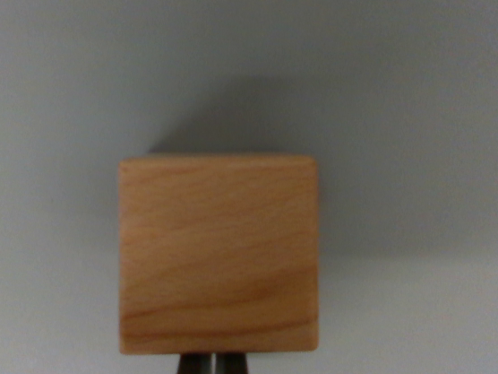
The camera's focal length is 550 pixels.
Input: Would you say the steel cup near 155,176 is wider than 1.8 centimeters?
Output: not in view
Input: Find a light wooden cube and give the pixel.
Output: 218,253
